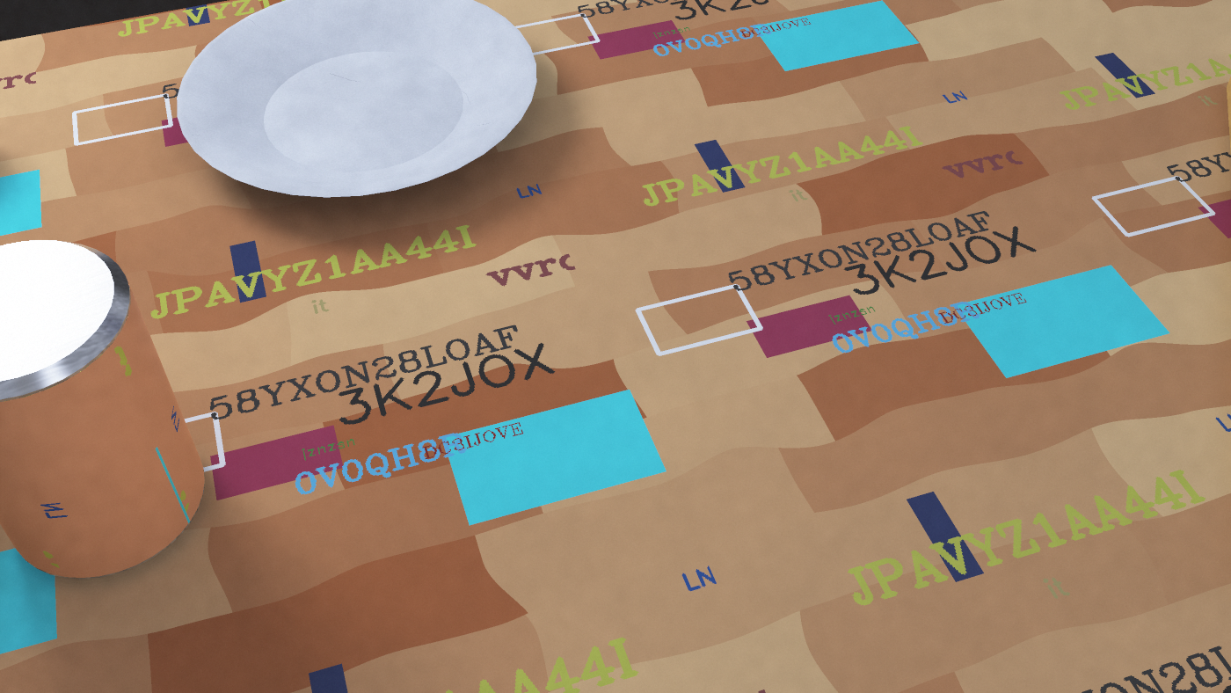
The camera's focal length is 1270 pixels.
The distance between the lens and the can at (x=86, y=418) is 16.5 inches.
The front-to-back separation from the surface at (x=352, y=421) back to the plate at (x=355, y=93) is 5.8 inches.
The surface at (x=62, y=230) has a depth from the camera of 24.0 inches.
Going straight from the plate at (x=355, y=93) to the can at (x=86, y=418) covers 11.9 inches.
